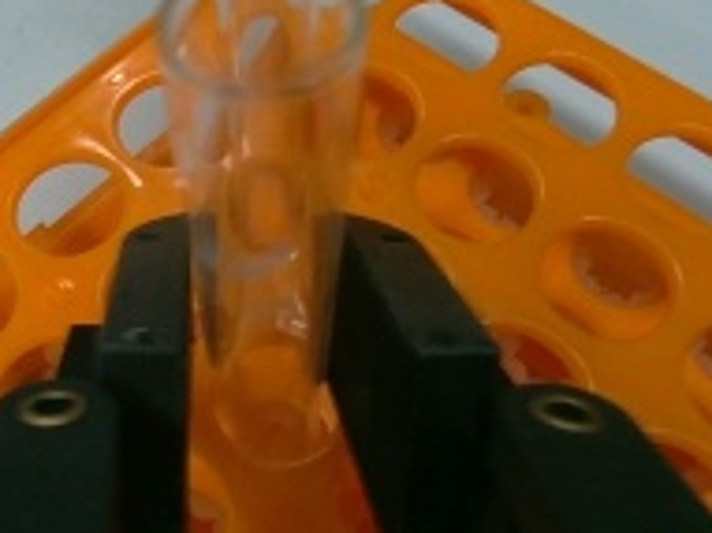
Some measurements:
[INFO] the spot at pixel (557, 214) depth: 12.9 cm
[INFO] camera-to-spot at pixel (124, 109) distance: 13.4 cm
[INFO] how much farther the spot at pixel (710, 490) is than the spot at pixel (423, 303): 3.7 cm
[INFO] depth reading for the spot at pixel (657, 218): 13.1 cm
